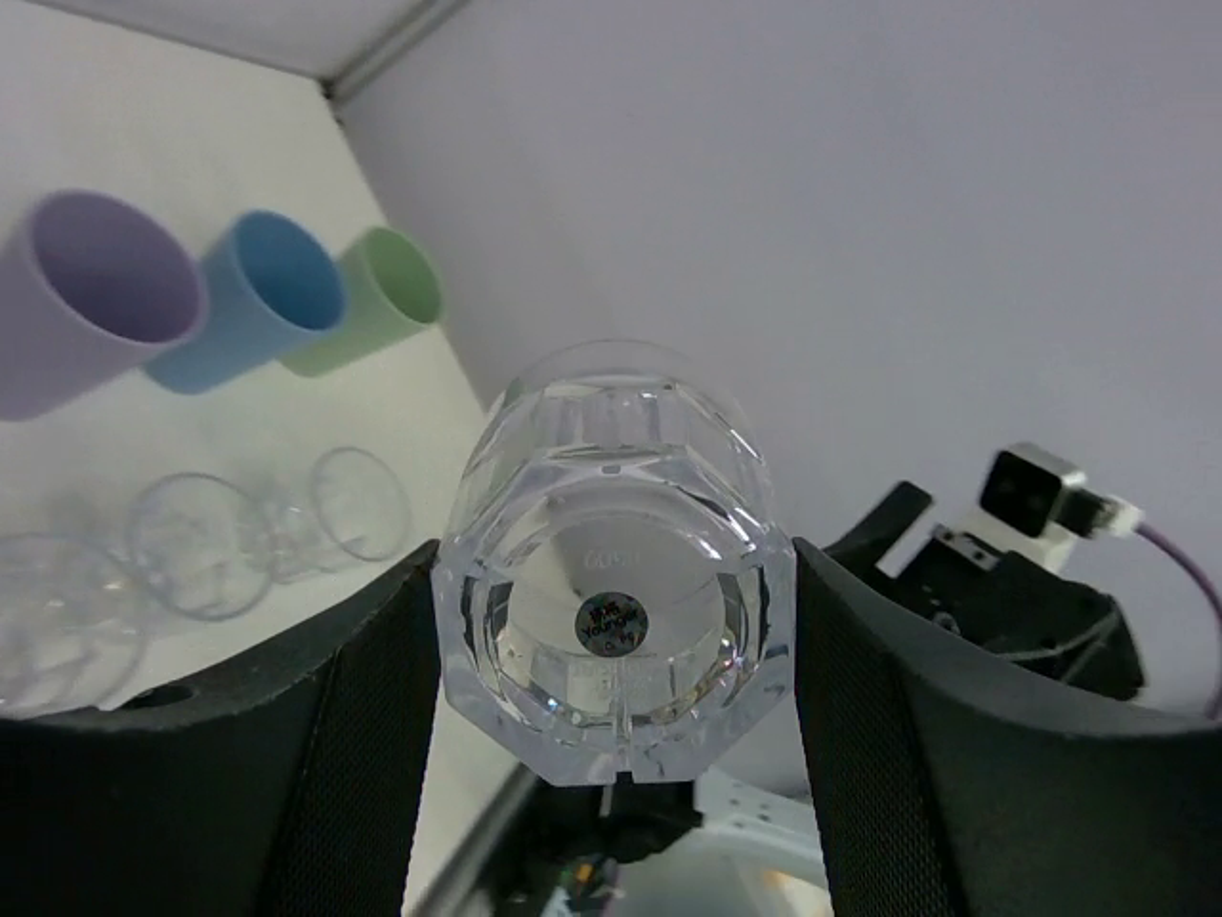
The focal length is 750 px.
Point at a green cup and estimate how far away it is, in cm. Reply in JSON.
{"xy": [388, 253], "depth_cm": 60.2}
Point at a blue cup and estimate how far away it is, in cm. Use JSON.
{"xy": [273, 281], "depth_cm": 51.7}
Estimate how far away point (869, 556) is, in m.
0.40
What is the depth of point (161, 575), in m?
0.46
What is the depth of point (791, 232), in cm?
75.0
